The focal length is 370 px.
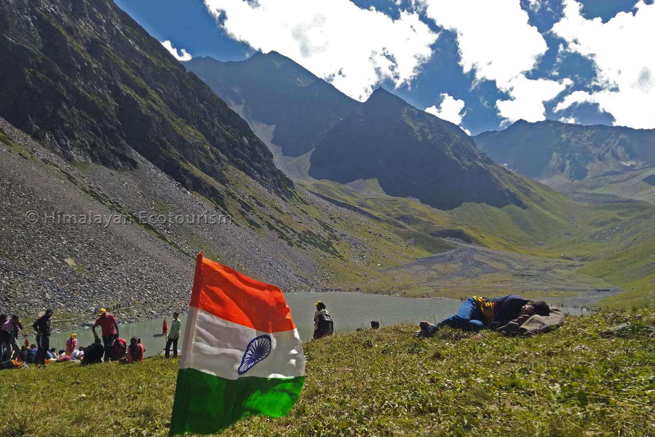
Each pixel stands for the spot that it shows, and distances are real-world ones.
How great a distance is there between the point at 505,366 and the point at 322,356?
745 cm

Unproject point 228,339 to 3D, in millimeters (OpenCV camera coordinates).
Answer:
(-1790, 2185, 6594)

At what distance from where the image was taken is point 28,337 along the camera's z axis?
108 feet

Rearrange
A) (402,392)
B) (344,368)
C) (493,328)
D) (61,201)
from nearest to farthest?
(402,392)
(344,368)
(493,328)
(61,201)

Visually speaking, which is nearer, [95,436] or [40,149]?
[95,436]

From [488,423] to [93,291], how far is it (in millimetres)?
50838

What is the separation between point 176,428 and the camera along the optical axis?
18.5ft

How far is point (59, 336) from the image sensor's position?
35.4 metres

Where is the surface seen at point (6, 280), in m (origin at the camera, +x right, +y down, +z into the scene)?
(-33.46, 6.50, 38.12)

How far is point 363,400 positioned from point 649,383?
5394mm

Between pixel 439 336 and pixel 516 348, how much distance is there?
142 inches

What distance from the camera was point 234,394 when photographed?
652 cm

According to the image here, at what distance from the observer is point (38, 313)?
36.7m

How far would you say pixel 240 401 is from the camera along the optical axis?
6.67 meters

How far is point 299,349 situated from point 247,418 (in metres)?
2.20

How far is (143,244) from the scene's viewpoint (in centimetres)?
6719

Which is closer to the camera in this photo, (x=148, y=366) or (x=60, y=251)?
(x=148, y=366)

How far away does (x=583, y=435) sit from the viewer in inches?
204

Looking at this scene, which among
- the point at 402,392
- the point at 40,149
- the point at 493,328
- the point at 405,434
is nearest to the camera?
the point at 405,434

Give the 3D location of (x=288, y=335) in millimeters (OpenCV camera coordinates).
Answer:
(-846, 2501, 7848)

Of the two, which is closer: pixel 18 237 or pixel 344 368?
pixel 344 368

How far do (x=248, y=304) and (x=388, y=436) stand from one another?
136 inches

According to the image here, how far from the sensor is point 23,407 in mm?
8922
